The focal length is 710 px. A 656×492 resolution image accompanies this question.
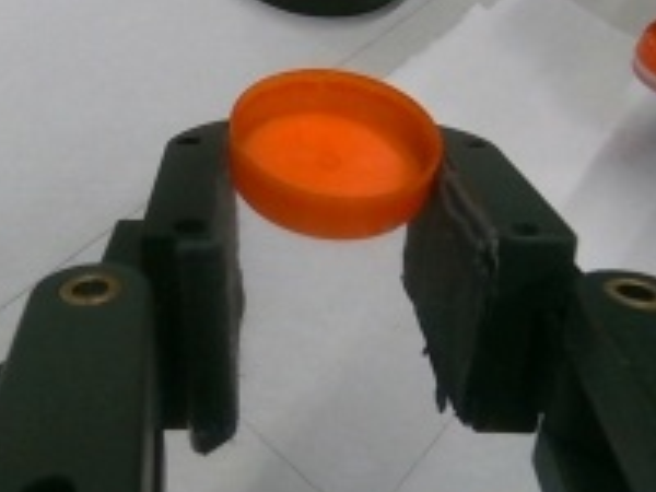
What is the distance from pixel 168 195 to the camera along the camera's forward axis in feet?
0.295

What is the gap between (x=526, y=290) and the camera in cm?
8.6

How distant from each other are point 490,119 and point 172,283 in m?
0.161

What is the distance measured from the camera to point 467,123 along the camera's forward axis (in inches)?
8.66

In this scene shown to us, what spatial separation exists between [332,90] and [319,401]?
0.246ft

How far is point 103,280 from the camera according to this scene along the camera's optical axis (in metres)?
0.078

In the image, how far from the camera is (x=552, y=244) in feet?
0.280

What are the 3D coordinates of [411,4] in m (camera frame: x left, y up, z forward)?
(-0.028, 0.083, 0.250)

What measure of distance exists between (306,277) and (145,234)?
100mm

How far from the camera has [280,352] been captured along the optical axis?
165mm

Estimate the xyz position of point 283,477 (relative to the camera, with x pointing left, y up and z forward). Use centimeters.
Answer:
(1.0, -4.9, 14.9)

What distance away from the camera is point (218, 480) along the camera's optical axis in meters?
0.146

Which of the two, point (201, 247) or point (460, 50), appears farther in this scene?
point (460, 50)

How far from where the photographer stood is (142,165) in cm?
19.0

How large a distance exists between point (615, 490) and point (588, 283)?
2.2 cm

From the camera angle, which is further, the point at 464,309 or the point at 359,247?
the point at 359,247

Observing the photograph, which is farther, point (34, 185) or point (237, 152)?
point (34, 185)

